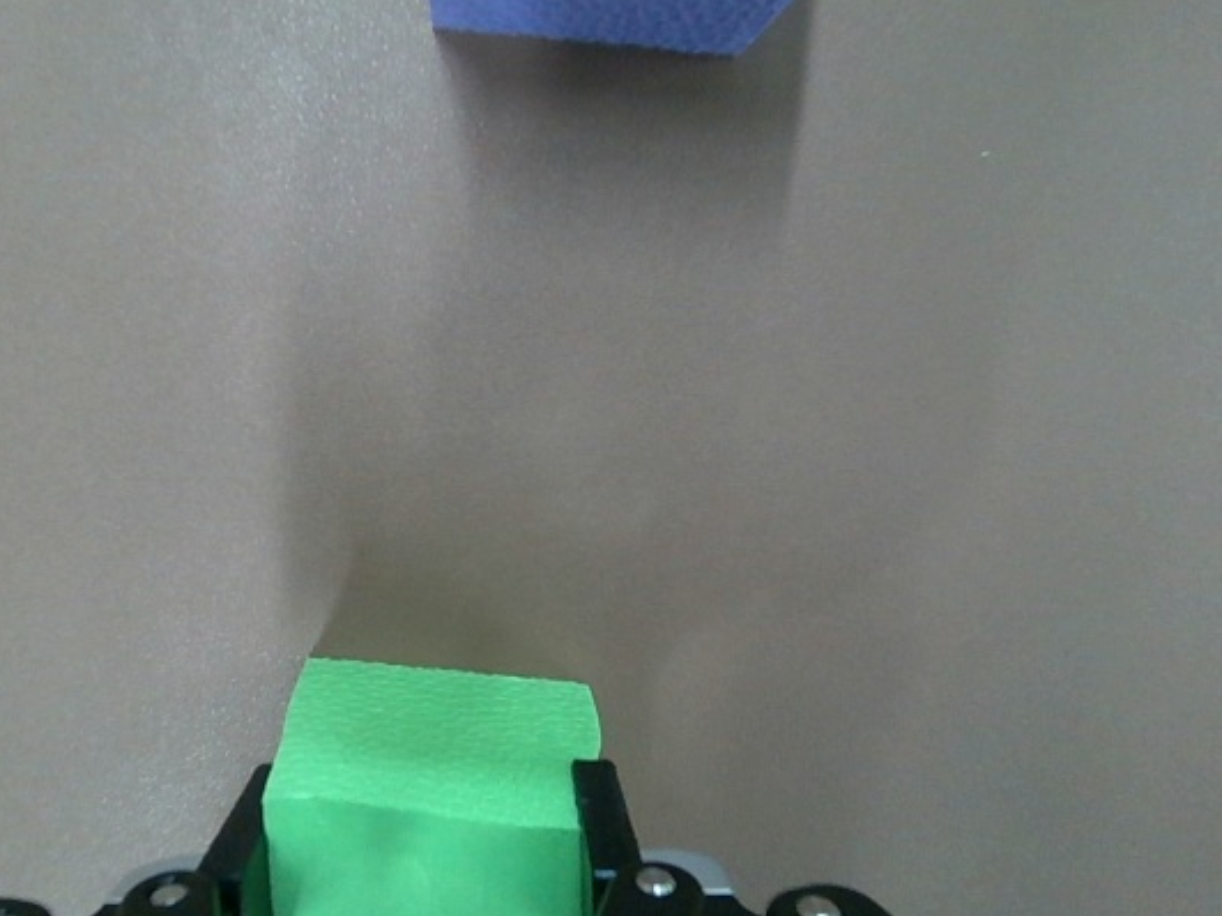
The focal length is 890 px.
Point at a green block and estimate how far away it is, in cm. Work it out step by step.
Position in the image: (419, 799)
Edges: (268, 841), (580, 866)
Size in the image = sqrt((580 - 268)^2 + (866 - 841)^2) = 313 px
Real size ≈ 4.5 cm
Distance from the camera = focal length * real size / size in the image = 890 * 4.5 / 313 = 12.8 cm
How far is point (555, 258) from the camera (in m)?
0.176
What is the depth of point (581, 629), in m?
0.188
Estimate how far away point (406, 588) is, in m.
0.185
